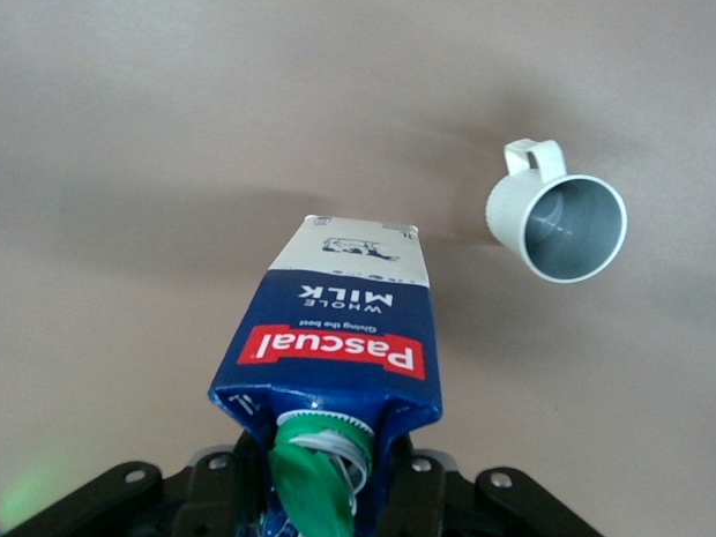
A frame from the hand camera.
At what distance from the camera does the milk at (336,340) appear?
13.7 centimeters.
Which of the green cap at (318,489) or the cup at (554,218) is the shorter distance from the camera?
The green cap.
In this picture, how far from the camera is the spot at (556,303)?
45.5 centimeters.
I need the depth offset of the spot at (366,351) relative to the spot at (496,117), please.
-26.7 centimeters.
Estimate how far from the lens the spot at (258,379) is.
11.9 centimeters.
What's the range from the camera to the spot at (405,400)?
11.8 centimeters.
